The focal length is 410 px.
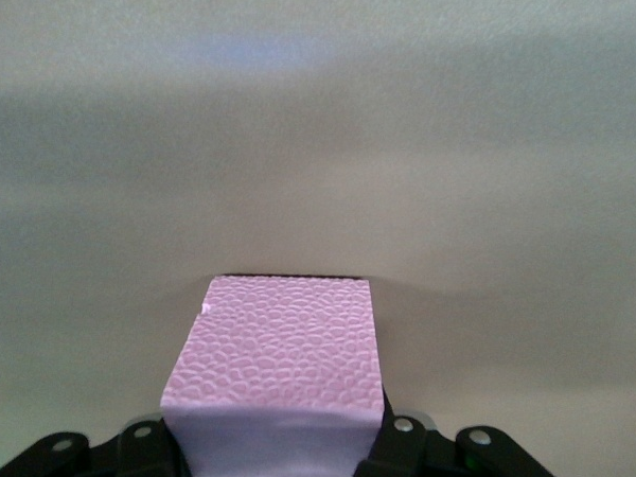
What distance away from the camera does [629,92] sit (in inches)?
5.14

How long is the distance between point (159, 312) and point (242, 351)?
64 mm

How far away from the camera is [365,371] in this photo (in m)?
0.118

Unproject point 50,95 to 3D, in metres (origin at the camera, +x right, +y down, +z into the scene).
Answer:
(-0.088, -0.047, 0.132)

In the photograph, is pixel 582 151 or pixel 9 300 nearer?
pixel 582 151

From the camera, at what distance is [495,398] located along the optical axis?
0.632ft

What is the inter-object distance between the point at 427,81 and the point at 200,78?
72 millimetres

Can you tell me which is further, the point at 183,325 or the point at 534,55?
the point at 183,325

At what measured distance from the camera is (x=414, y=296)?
0.548 ft

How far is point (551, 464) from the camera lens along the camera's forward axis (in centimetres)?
21.2

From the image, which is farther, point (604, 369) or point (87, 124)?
point (604, 369)

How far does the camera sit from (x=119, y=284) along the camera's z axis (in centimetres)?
16.4

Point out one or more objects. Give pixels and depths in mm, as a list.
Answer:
- light pink foam cube (281,351): 123 mm

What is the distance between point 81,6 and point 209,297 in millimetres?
99

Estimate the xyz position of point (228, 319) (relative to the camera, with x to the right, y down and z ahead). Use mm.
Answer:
(-30, 27, 135)

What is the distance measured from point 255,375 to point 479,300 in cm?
10.0

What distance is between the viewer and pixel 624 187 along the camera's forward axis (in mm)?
145

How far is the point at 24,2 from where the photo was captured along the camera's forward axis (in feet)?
0.395
